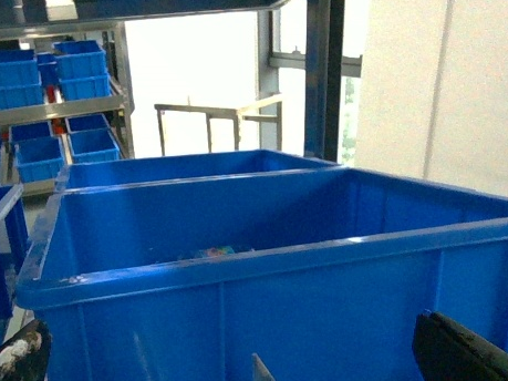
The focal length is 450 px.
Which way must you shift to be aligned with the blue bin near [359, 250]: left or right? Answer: I'd say right.
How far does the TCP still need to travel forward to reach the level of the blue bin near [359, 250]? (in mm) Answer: Approx. 217 millimeters.
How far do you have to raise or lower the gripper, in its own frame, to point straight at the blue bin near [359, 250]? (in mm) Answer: Shift 119 millimeters down.
